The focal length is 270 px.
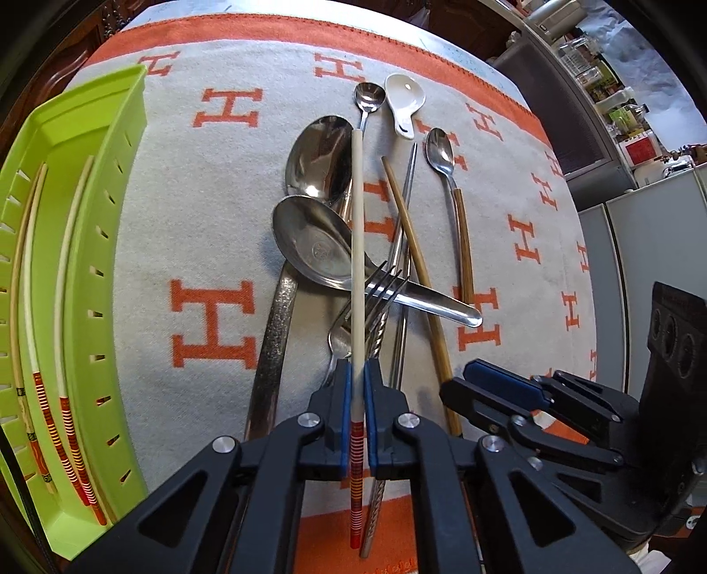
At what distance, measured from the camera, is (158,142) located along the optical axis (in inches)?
4.78

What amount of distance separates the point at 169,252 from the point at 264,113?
0.374 ft

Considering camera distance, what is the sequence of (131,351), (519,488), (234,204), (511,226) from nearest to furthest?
(519,488), (131,351), (234,204), (511,226)

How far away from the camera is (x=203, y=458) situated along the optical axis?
0.06 metres

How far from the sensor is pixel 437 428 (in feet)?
0.25

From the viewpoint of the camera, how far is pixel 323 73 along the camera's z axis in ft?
0.56

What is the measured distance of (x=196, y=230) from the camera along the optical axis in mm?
128

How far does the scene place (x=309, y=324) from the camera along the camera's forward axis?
14.3 cm

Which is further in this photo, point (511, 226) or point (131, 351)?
point (511, 226)

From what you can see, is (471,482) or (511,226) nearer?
(471,482)

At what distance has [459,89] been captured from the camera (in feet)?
0.77

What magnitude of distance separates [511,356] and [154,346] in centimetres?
25.0

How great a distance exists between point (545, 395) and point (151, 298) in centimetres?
22.7

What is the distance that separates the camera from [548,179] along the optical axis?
27.3 centimetres

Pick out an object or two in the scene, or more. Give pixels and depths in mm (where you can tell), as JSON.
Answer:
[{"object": "tray", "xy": [84, 247]}, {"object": "cloth", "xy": [186, 198], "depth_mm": 127}]

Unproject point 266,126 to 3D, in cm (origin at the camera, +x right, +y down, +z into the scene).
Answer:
(-5.7, -11.6, 14.8)

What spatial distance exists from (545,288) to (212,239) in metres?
0.29

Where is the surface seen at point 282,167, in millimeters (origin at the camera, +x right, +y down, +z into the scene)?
(-42, -81, 149)
